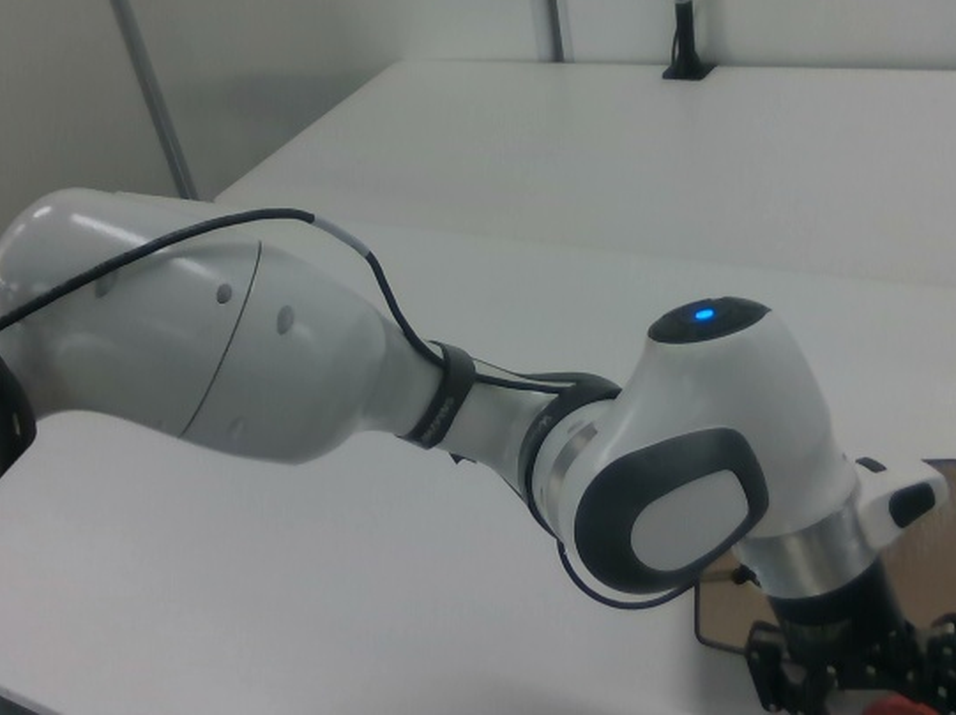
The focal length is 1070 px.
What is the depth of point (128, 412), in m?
0.517
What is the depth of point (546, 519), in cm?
64.1
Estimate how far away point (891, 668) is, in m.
0.674
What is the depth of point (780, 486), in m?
0.611
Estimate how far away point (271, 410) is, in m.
0.507
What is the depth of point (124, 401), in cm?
50.9
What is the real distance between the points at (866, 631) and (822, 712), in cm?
12.6
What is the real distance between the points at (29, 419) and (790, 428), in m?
0.397
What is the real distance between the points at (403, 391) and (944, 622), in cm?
36.4
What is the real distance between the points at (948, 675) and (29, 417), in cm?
57.5
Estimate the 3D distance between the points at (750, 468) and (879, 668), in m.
0.188
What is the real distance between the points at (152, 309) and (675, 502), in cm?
29.0
